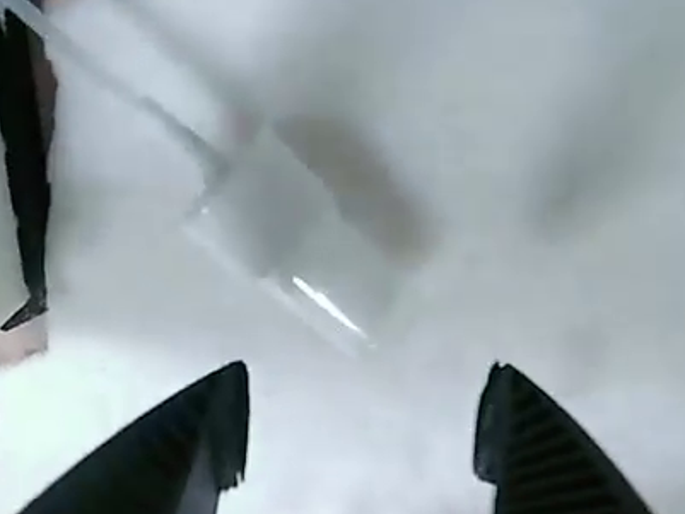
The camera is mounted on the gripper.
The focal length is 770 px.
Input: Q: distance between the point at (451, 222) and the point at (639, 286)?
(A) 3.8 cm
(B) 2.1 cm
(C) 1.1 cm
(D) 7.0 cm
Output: (A)
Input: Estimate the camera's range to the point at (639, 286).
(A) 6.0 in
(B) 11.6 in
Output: (A)
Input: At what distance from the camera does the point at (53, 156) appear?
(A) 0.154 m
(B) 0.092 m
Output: (A)
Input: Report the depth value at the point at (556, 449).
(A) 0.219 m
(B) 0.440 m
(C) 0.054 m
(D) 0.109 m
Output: (D)
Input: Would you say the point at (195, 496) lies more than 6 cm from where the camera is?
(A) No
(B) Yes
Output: (B)
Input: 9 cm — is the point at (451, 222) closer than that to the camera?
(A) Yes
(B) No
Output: (B)
